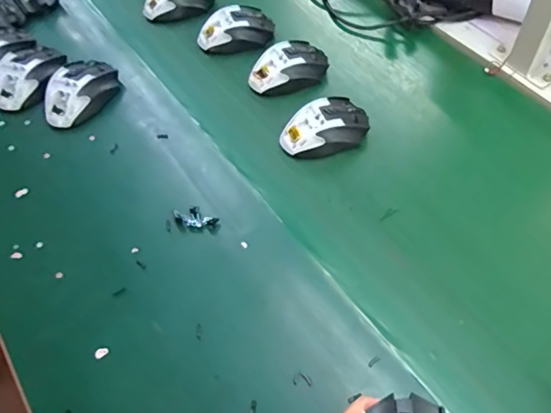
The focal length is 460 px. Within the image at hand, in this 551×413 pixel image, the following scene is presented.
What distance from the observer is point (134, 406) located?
42.9cm

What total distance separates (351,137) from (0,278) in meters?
0.43

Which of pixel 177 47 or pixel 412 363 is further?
pixel 177 47

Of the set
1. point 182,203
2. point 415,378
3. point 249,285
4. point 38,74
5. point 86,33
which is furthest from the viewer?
point 86,33

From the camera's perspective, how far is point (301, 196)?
0.56 metres

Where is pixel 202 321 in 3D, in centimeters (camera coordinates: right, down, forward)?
(-7.3, 11.6, 47.4)

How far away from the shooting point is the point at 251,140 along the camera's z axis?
2.163 feet

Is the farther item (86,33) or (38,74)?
(86,33)

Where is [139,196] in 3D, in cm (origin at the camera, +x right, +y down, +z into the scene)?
(-15.9, -1.1, 56.9)

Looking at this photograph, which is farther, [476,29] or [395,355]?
[476,29]

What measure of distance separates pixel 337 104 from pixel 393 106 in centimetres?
9.9

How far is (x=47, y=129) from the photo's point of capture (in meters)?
0.65

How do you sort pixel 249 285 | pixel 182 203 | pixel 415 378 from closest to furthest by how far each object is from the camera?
pixel 415 378
pixel 249 285
pixel 182 203

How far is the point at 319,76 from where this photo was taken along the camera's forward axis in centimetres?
67.5

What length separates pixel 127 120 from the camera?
2.104ft

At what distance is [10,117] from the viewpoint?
26.30 inches

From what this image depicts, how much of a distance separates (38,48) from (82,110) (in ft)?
0.49

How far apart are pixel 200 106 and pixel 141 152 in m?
0.17

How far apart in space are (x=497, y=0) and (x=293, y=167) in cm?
42.4

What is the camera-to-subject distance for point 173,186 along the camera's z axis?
22.32 inches

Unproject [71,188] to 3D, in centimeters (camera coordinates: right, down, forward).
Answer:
(-24.7, -2.1, 59.4)

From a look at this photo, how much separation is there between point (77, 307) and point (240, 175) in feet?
0.77

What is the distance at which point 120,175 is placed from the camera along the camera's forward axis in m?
0.59
